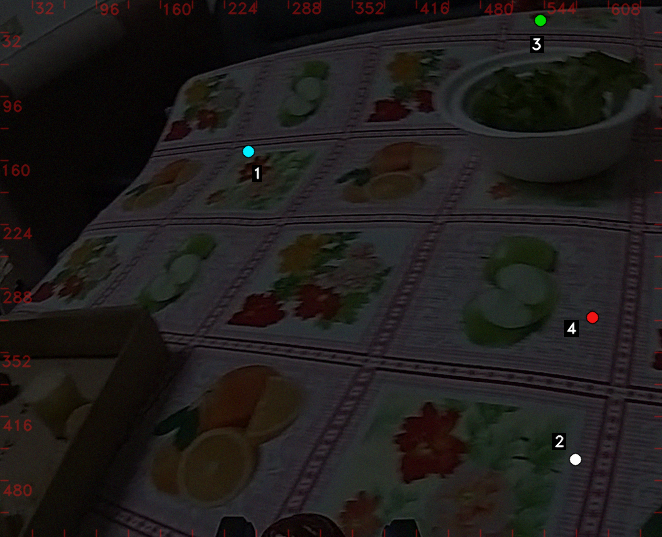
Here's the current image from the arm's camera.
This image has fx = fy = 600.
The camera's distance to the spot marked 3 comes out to 505 millimetres.
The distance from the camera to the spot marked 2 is 218 millimetres.
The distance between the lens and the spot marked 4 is 275 millimetres.
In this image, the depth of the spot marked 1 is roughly 564 millimetres.
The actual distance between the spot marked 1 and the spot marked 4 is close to 379 millimetres.
